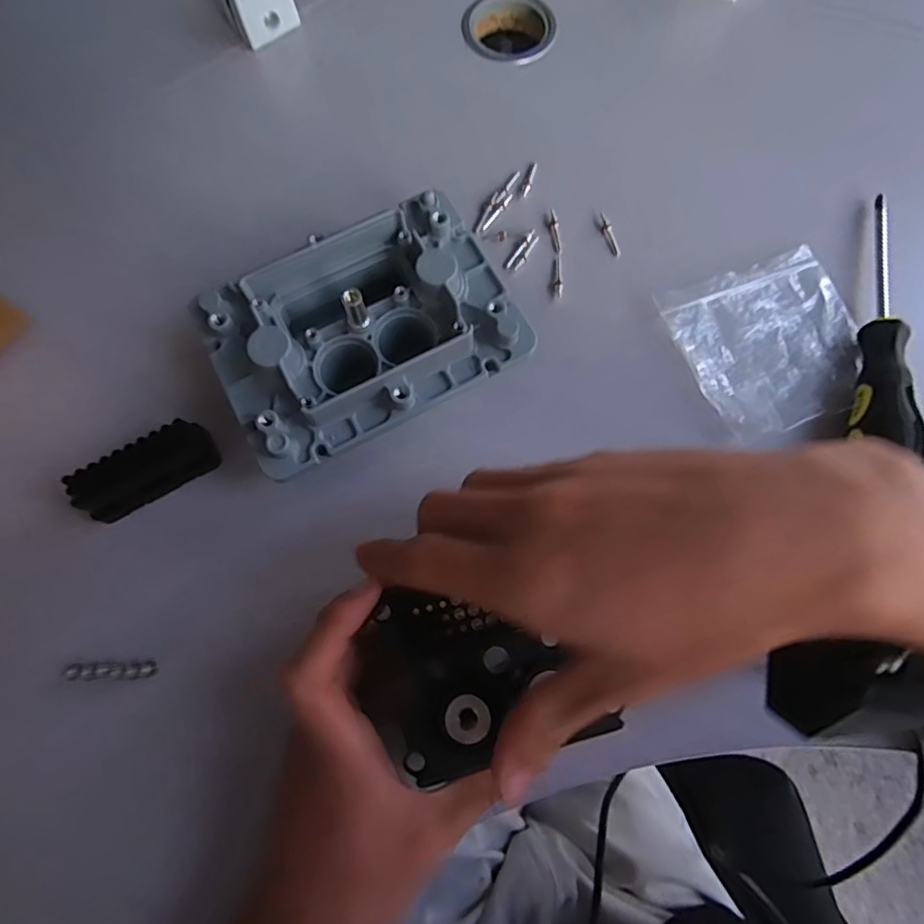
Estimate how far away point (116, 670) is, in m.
0.27
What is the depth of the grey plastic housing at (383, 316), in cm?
29.5
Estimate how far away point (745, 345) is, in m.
0.32
